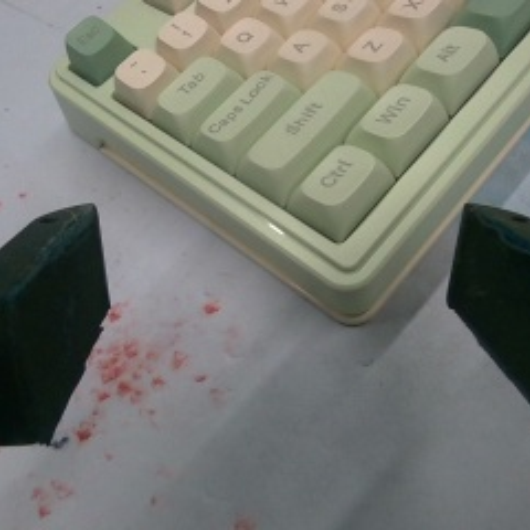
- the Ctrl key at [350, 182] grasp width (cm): 2.2
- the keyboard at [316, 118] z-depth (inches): 5.0
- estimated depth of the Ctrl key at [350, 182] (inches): 4.5
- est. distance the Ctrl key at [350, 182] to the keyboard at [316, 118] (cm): 2.3
